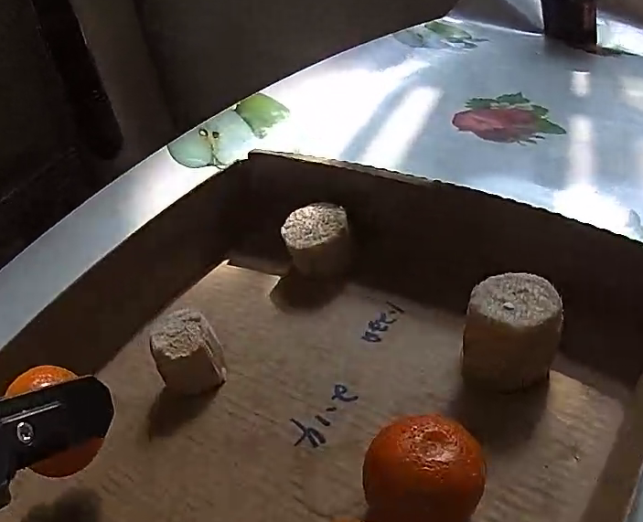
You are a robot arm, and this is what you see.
Operator: which is deeper the spot at pixel (x=252, y=250) or the spot at pixel (x=633, y=409)
(A) the spot at pixel (x=633, y=409)
(B) the spot at pixel (x=252, y=250)
Robot: (B)
Operator: Kindly provide the distance between the spot at pixel (x=252, y=250) and the spot at pixel (x=335, y=330).
(A) 3in
(B) 5in
Robot: (A)
Operator: How far is the spot at pixel (x=18, y=63) located from the spot at pixel (x=384, y=442)?
(A) 123in
(B) 76in
Robot: (B)
Operator: Which is the far one, the spot at pixel (x=335, y=330) or the spot at pixel (x=532, y=281)?
(A) the spot at pixel (x=335, y=330)
(B) the spot at pixel (x=532, y=281)
Robot: (A)
